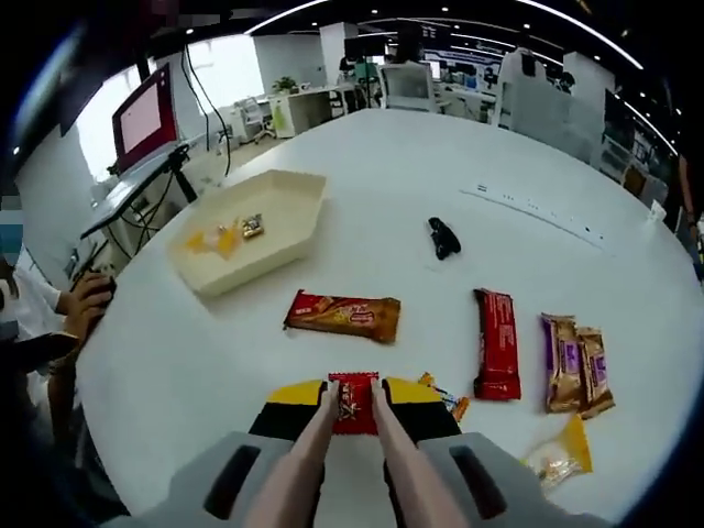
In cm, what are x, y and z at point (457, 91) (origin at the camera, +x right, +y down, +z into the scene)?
(106.1, -188.4, 170.9)

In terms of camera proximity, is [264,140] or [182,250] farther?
[264,140]

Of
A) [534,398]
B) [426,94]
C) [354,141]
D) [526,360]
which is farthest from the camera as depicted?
[426,94]

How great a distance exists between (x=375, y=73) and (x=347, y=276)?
3.943 meters

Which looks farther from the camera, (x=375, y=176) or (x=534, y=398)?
(x=375, y=176)

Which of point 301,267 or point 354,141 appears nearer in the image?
point 301,267

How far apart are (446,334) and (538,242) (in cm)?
17.9

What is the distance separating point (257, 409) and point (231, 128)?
16.144ft

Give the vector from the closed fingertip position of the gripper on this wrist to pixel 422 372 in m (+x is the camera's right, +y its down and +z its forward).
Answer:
(0.035, 0.013, 0.016)

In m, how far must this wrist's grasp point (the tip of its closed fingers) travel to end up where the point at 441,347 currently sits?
0.057

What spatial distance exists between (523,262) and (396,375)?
0.572ft

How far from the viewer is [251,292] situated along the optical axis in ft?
0.668

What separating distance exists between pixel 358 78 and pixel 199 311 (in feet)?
13.397

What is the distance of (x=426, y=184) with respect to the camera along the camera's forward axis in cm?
30.4

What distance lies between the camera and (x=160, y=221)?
1.871 metres

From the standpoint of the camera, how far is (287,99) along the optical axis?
2700 mm

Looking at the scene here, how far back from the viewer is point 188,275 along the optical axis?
18.8 cm

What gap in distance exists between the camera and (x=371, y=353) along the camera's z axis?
15.7 cm

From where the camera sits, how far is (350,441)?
0.117m

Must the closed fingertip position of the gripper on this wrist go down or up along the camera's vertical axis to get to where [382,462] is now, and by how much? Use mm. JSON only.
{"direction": "down", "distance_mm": 61}

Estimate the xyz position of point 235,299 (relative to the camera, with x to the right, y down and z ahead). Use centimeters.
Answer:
(-11.3, 2.6, 19.8)

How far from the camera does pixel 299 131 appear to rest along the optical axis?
323.0 centimetres

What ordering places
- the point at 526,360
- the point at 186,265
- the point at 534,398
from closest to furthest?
the point at 534,398 < the point at 526,360 < the point at 186,265

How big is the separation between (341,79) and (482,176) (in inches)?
166.11

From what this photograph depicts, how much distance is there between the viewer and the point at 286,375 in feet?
0.491

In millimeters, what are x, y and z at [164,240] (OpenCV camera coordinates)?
(-326, -54, 295)

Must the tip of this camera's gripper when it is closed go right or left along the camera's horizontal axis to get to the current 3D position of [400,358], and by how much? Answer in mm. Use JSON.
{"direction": "right", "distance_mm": 20}
